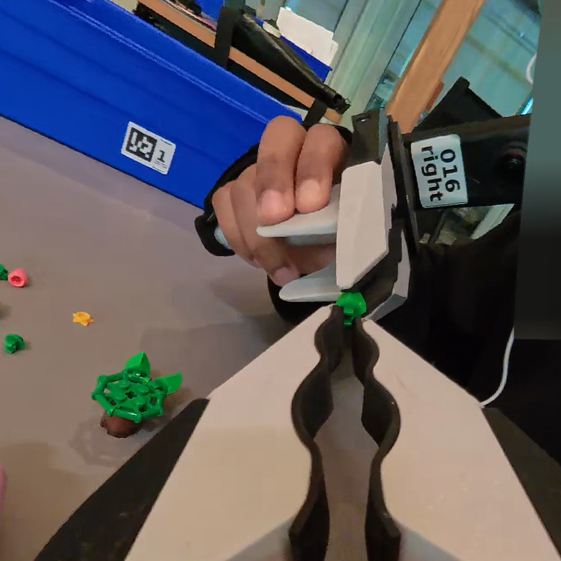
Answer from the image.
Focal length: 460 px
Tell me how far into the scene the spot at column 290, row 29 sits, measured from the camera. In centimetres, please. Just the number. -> 256.1
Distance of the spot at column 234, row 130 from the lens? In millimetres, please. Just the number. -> 450
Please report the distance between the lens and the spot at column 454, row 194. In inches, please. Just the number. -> 10.6
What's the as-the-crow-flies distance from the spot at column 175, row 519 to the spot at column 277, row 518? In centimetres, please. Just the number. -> 1.6
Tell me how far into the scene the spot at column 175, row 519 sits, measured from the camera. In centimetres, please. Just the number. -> 6.9
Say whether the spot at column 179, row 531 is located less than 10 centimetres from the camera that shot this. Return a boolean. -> true
